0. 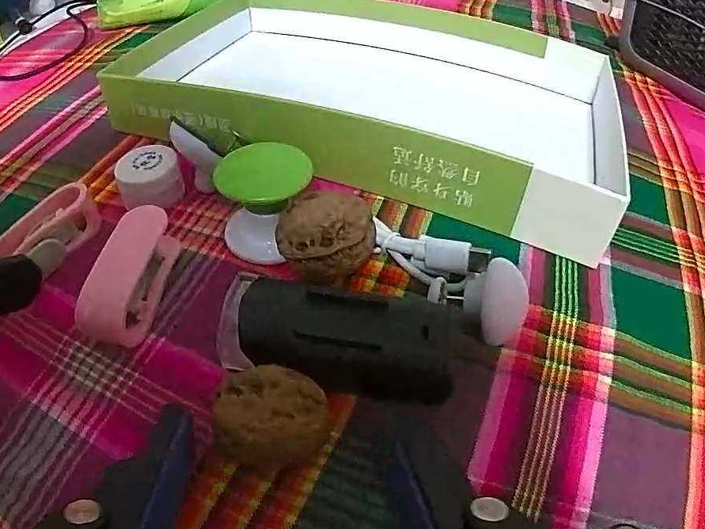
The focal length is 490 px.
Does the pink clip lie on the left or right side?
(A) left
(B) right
(A) left

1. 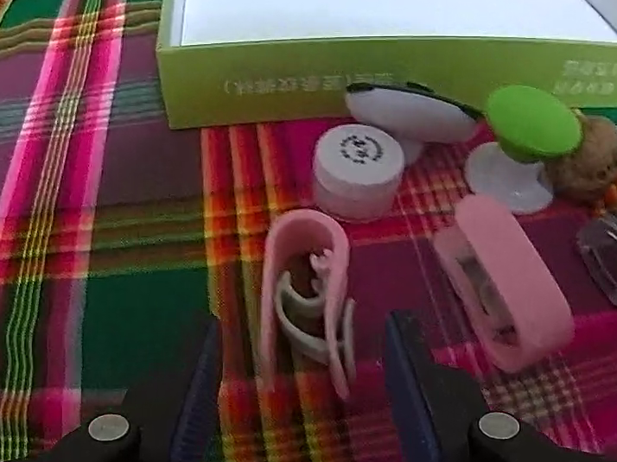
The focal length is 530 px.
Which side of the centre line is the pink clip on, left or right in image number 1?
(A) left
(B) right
(B) right

